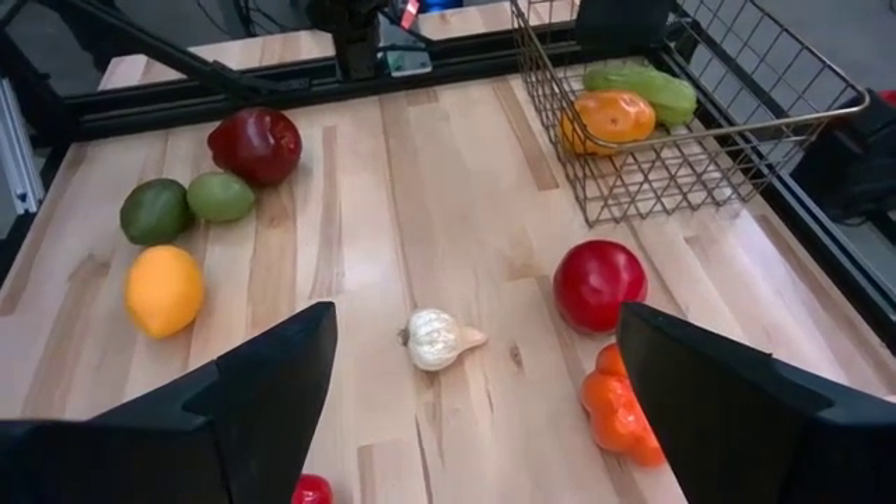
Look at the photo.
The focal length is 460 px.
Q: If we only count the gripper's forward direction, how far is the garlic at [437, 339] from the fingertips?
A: Roughly 18.5 centimeters.
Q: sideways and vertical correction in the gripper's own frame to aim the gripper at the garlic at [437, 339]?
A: The alignment correction needed for the garlic at [437, 339] in the tool frame is 1.6 centimeters to the left and 11.9 centimeters down.
